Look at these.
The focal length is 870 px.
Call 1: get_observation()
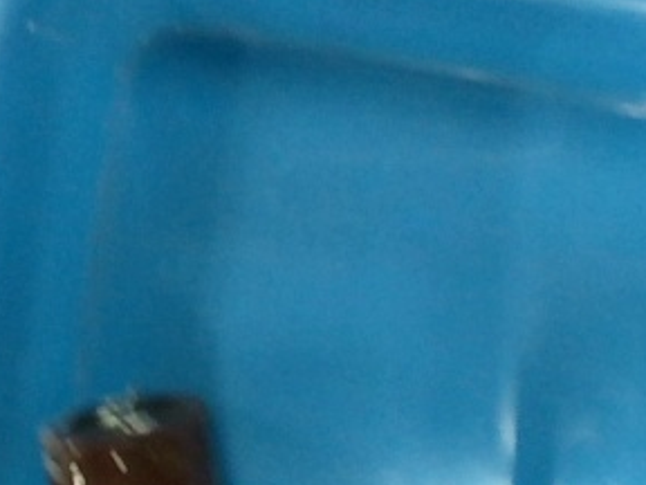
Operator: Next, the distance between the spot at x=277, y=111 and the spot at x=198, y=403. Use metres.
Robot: 0.058 m
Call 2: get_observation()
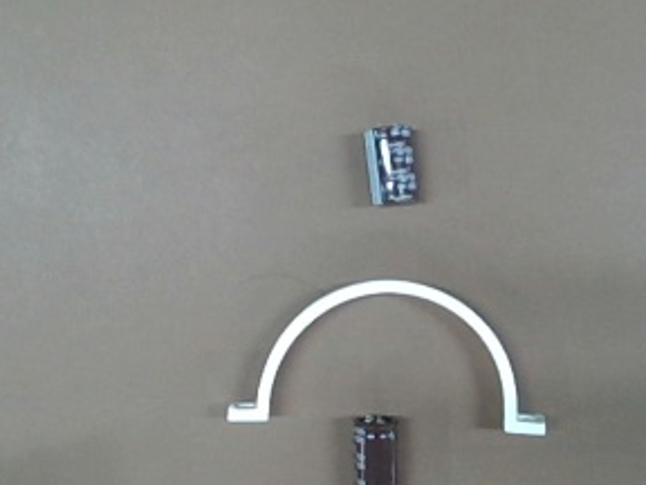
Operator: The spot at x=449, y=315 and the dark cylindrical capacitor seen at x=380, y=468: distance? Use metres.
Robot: 0.106 m
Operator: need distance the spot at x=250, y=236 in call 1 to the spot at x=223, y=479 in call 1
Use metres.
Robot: 0.048 m
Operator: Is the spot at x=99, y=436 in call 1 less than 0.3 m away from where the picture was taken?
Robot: yes
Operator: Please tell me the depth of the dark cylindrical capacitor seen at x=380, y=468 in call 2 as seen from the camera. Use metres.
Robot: 0.535 m
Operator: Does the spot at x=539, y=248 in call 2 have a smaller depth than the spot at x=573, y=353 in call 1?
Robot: no
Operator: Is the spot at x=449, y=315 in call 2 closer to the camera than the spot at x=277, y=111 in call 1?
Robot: no
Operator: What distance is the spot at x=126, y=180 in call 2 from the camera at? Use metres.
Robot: 0.562 m
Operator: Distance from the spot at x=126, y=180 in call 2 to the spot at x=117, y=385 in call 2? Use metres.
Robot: 0.132 m
